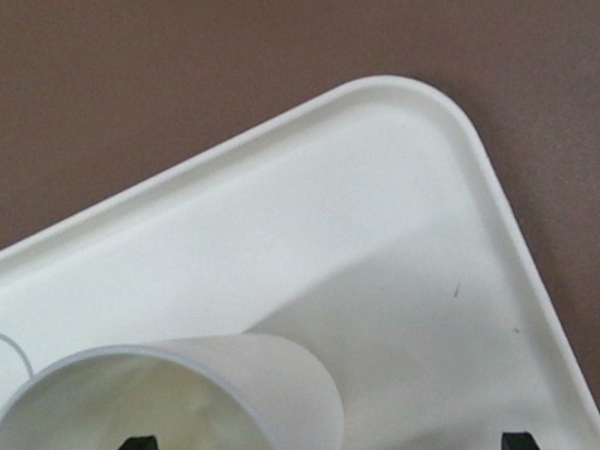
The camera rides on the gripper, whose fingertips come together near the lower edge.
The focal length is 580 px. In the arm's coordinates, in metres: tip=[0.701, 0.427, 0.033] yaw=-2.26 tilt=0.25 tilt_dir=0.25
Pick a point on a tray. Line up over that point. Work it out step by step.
Tray: at (350, 230)
Going straight down, the gripper lands at: (329, 443)
Offset right in the image: about 0.000 m
Offset up in the image: about 0.062 m
Image right, in the arm's axes = (cos(yaw), sin(yaw)) = (cos(-2.26), sin(-2.26)) = (-0.636, -0.772)
Image up, in the arm's axes = (-sin(yaw), cos(yaw)) = (0.772, -0.636)
Move = offset right * image right + offset up * image up = 0.000 * (-0.636, -0.772) + 0.062 * (0.772, -0.636) = (0.048, -0.039) m
New position = tip + move = (0.701, 0.427) + (0.048, -0.039) = (0.749, 0.388) m
Length of the move = sqrt(0.048^2 + (-0.039)^2) = 0.062 m
Already lined up (within 0.02 m)? 0.062 >= 0.02, so no
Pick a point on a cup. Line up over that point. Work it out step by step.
Cup: at (179, 395)
Going straight down, the gripper lands at: (329, 443)
Offset right in the image: about -0.059 m
Offset up in the image: about 0.006 m
Image right, in the arm's axes = (cos(yaw), sin(yaw)) = (cos(-2.26), sin(-2.26)) = (-0.636, -0.772)
Image up, in the arm's axes = (-sin(yaw), cos(yaw)) = (0.772, -0.636)
Move = offset right * image right + offset up * image up = -0.059 * (-0.636, -0.772) + 0.006 * (0.772, -0.636) = (0.042, 0.042) m
New position = tip + move = (0.701, 0.427) + (0.042, 0.042) = (0.743, 0.469) m
Length of the move = sqrt(0.042^2 + 0.042^2) = 0.059 m
Already lined up (within 0.02 m)? 0.059 >= 0.02, so no
